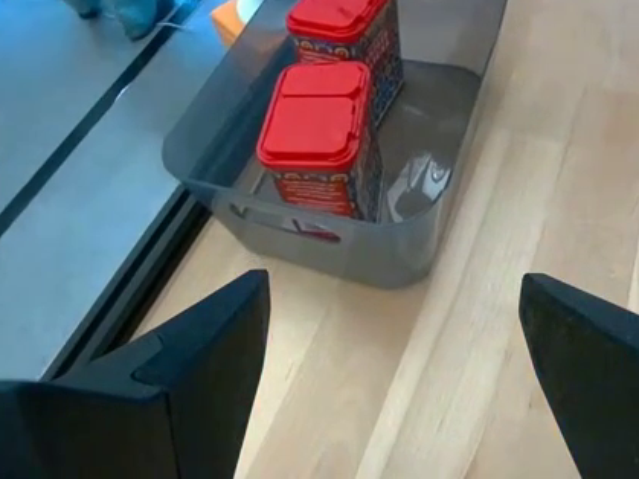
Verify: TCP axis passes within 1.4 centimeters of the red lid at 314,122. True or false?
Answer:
False.
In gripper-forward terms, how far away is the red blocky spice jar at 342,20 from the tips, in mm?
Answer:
190
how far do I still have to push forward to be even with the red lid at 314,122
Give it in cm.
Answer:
13.4
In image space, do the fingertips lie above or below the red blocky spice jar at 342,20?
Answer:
Below.
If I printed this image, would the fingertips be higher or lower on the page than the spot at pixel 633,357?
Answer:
Higher.
